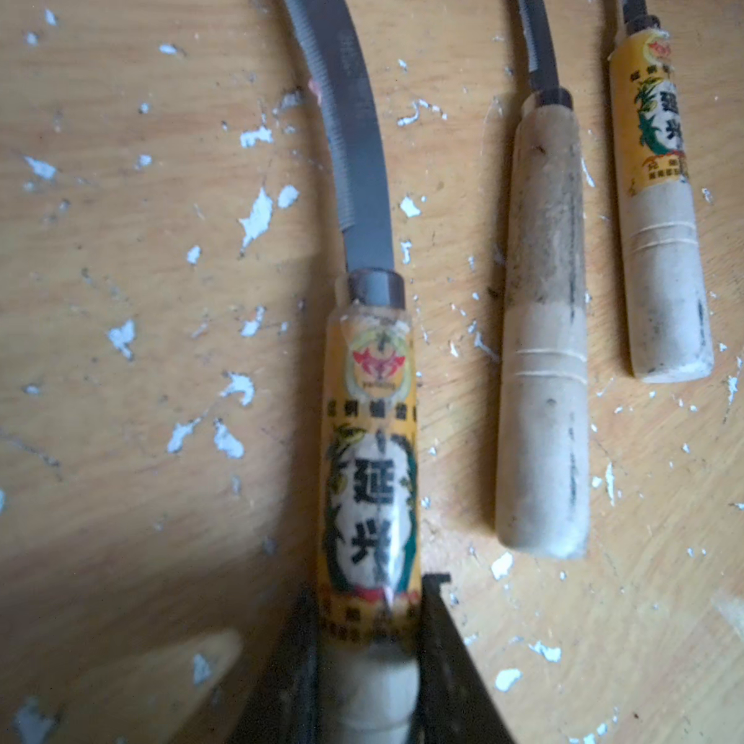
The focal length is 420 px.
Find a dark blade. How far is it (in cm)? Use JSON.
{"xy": [323, 26], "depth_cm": 9.4}
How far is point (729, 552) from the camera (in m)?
0.18
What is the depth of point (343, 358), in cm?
8.7
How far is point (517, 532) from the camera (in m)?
0.11
